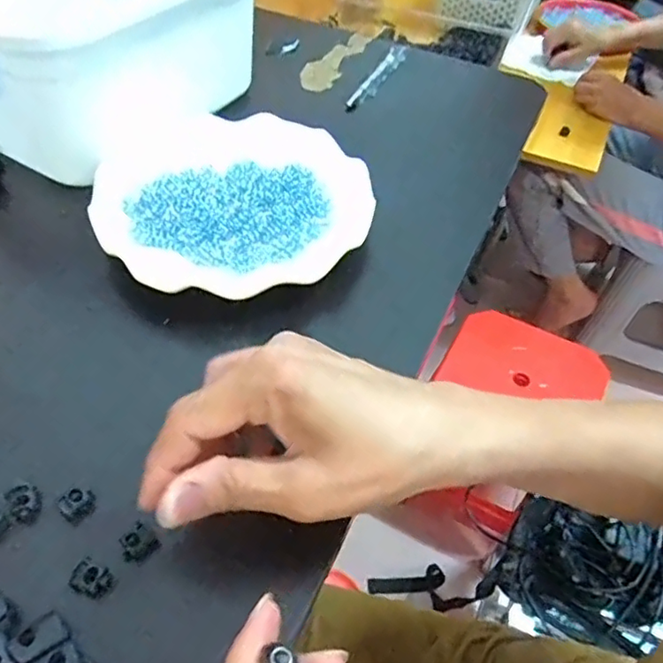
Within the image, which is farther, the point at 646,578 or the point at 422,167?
the point at 422,167

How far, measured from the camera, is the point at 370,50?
0.583m

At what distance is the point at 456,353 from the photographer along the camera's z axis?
3.069 feet

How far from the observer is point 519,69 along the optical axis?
1.082 metres

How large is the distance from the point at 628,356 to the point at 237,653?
1.190 m

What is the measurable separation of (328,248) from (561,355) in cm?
66.9

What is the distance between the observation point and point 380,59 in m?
0.570

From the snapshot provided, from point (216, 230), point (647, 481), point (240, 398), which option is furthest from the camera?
point (216, 230)

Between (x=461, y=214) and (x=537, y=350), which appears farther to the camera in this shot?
(x=537, y=350)

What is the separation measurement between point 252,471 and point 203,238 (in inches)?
7.50

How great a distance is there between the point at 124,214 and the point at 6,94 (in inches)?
4.33

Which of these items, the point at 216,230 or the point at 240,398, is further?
the point at 216,230

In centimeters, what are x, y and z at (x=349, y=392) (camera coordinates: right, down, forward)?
(0.7, 2.5, 23.8)

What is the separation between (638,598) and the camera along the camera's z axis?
64.7 centimetres

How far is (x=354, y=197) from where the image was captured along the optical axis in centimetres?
41.2

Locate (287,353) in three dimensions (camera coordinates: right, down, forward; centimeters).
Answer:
(-1.7, 0.9, 23.8)

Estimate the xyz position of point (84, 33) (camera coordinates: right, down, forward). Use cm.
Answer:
(-20.3, -24.5, 49.1)

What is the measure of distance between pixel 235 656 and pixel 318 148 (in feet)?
1.131

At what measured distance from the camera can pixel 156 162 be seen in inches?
16.70

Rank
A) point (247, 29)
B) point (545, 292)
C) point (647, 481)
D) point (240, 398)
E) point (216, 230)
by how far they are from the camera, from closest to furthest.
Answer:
point (240, 398)
point (647, 481)
point (216, 230)
point (247, 29)
point (545, 292)

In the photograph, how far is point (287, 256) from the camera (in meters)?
0.378

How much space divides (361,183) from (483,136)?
0.348 m

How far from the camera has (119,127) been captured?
0.413 m
